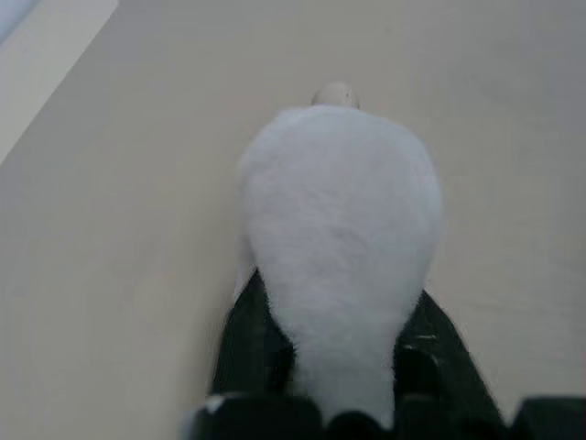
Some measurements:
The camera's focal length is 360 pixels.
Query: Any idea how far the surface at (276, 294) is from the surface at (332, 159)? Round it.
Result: 3 centimeters
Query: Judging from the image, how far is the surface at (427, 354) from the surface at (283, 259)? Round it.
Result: 3 centimeters
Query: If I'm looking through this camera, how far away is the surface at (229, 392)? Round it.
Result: 6 centimeters
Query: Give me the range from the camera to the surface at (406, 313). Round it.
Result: 7 centimeters
